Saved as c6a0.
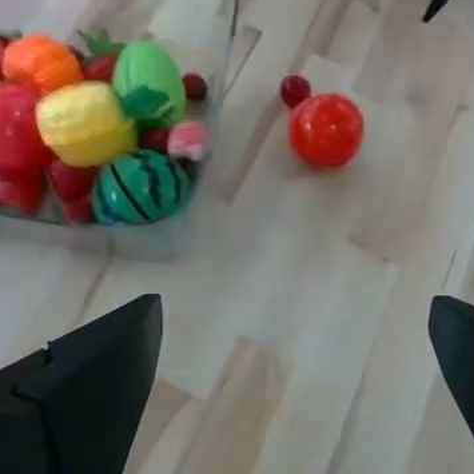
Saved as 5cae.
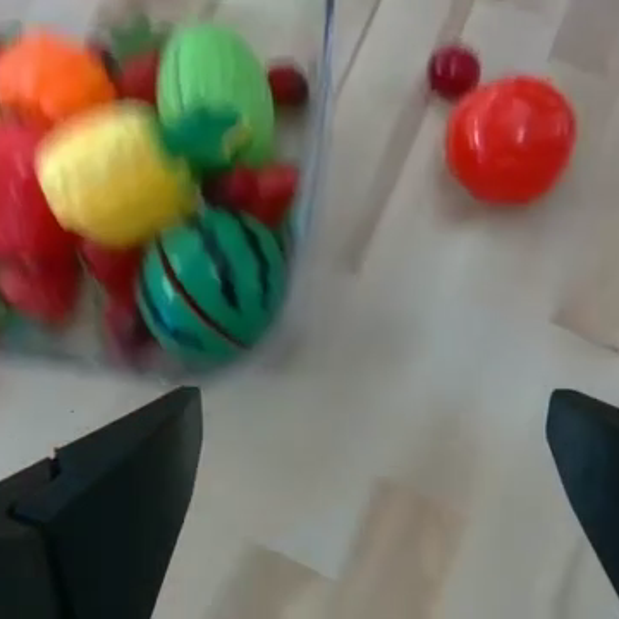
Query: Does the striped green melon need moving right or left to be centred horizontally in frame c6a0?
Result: right
